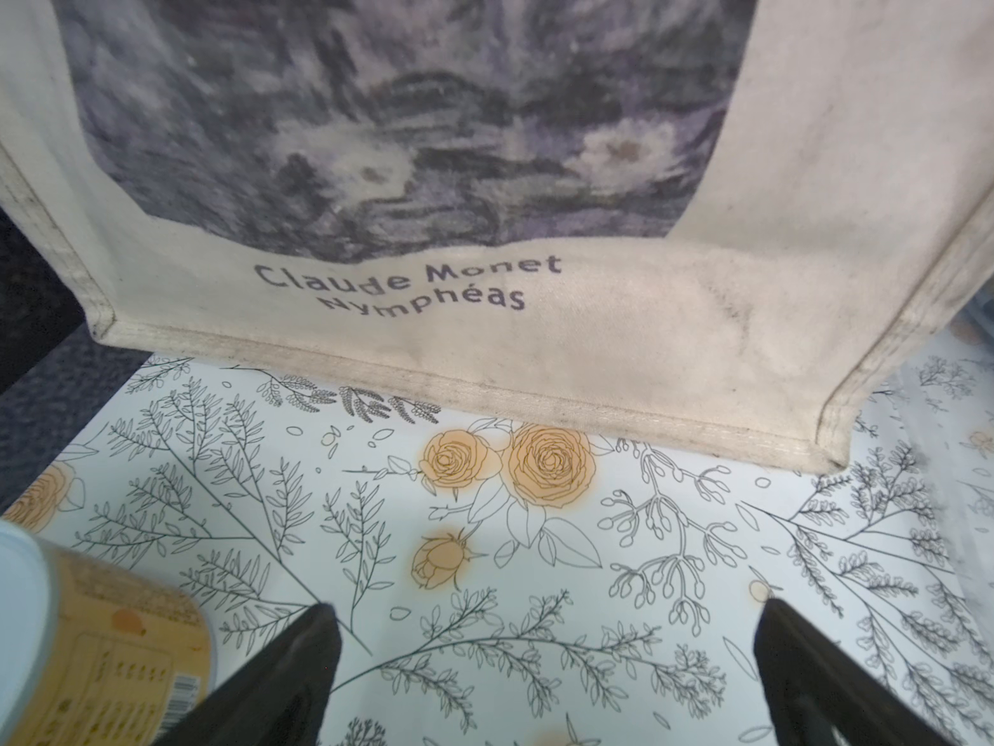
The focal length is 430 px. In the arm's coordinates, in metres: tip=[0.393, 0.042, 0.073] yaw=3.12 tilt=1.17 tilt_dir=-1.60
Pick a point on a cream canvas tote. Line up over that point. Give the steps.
Cream canvas tote: pixel (584, 316)
Going straight down, the gripper lands at: (539, 666)
Gap right in the picture ≈ 0.015 m
Gap up in the picture ≈ 0.089 m
Picture right, in the arm's axes = (cos(yaw), sin(yaw)) = (cos(3.12), sin(3.12)) = (-1.000, 0.022)
Picture up, in the arm's axes = (-sin(yaw), cos(yaw)) = (-0.022, -1.000)
Move = gap right * picture right + gap up * picture up = 0.015 * (-1.000, 0.022) + 0.089 * (-0.022, -1.000) = (-0.017, -0.089) m
New position = tip + move = (0.393, 0.042) + (-0.017, -0.089) = (0.376, -0.047) m
Distance to move = sqrt((-0.017)^2 + (-0.089)^2) = 0.091 m
Lined up before moving (within 0.02 m)? 0.091 >= 0.02, so no
